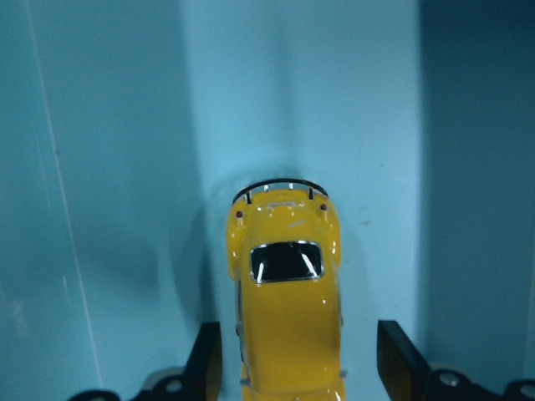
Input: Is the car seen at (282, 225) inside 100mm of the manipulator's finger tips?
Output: Yes.
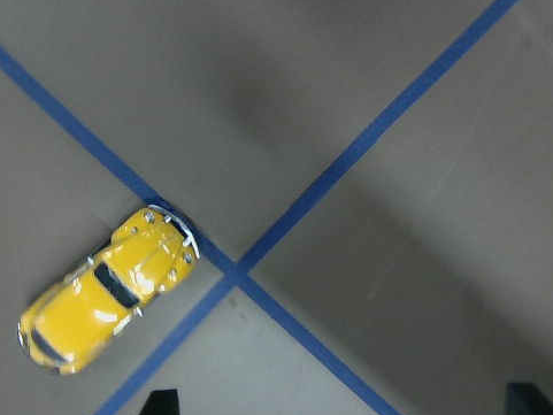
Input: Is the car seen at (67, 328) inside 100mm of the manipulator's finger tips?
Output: No.
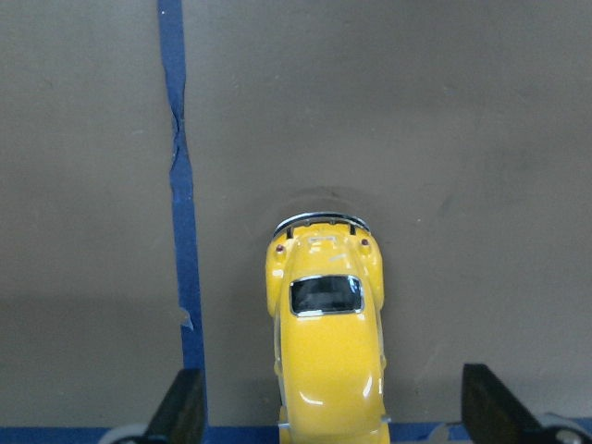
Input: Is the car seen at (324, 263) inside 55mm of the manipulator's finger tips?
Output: Yes.
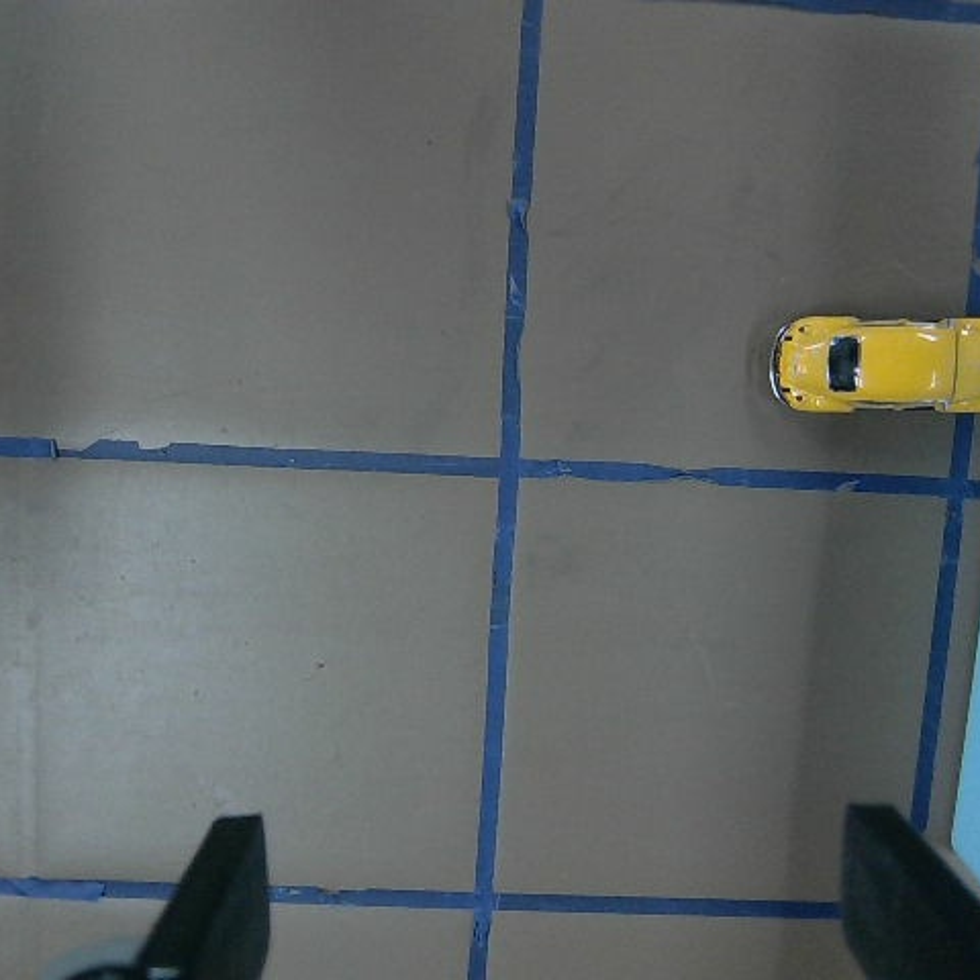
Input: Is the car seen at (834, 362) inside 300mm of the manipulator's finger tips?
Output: No.
